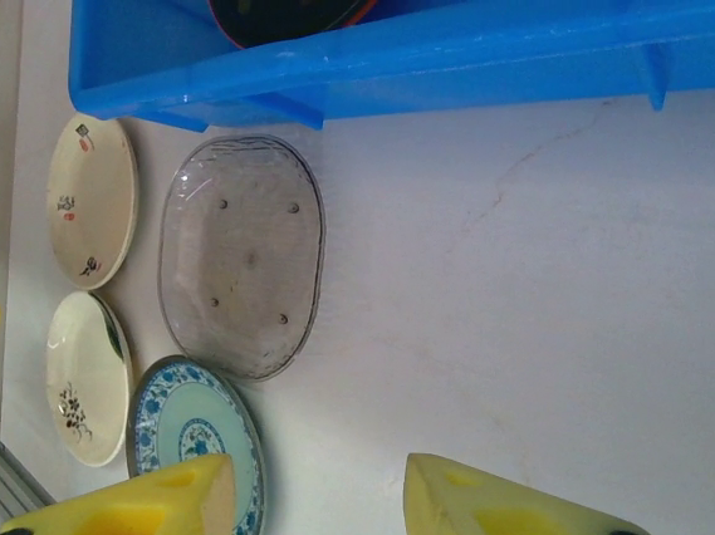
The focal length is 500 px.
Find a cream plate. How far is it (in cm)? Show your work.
Position in the image: (91, 377)
Edge pixels: (89, 294), (89, 465)
Span in the image = 465 − 294 = 171 px
Physical span ≈ 14.9 cm
Distance from the camera = focal length × physical span / span in the image = 500 × 14.9 / 171 = 43.6 cm
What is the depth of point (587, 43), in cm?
11.1
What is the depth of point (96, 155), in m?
0.428
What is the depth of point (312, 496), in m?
0.286
